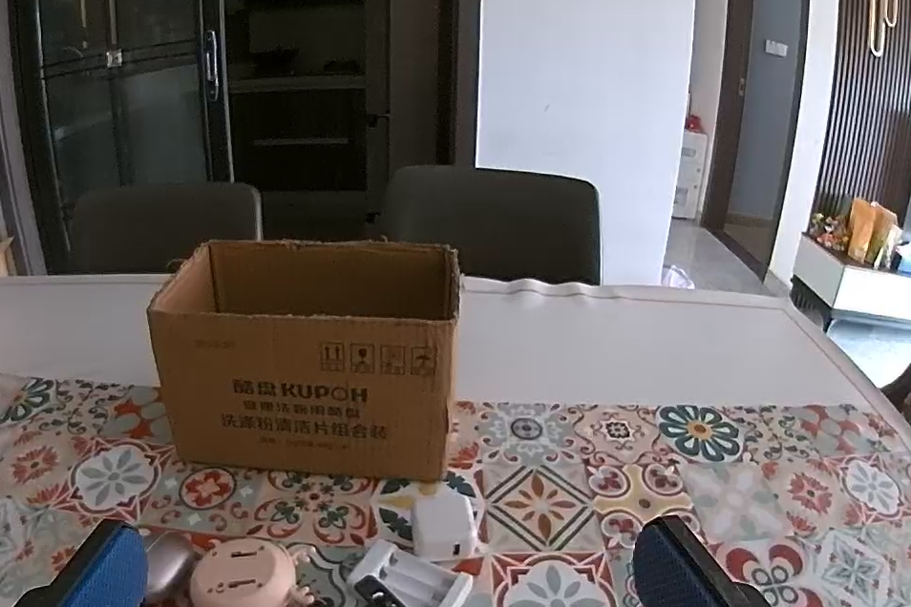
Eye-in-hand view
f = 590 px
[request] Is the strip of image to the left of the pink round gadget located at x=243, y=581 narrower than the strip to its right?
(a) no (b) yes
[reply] (b) yes
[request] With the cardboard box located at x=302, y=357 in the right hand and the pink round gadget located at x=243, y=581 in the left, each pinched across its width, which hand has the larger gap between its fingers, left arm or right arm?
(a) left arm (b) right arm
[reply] (b) right arm
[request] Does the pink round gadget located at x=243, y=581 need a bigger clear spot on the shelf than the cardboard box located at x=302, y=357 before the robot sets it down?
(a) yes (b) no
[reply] (b) no
